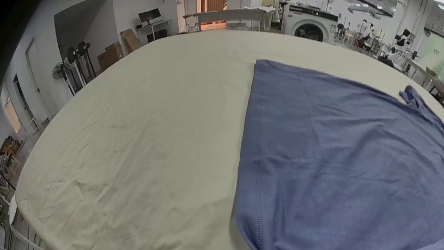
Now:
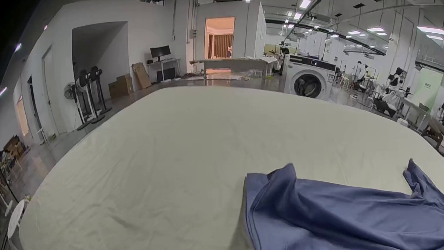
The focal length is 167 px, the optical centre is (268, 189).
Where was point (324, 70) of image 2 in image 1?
[326, 20]
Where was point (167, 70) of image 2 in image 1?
[158, 32]
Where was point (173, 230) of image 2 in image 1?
[168, 118]
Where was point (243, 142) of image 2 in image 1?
[243, 60]
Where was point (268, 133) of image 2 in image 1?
[268, 55]
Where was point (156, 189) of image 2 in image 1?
[154, 95]
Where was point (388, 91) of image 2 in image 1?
[394, 50]
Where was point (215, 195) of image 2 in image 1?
[214, 90]
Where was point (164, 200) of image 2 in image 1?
[161, 100]
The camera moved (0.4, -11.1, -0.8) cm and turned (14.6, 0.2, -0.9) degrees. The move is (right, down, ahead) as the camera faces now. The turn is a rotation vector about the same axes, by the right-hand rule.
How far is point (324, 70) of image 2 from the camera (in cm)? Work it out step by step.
Match in image 1: (326, 20)
Lens distortion: too large to triangulate
Depth ≈ 161.4 cm
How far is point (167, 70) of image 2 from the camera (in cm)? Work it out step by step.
Match in image 1: (158, 32)
Lens distortion: too large to triangulate
Depth ≈ 393.4 cm
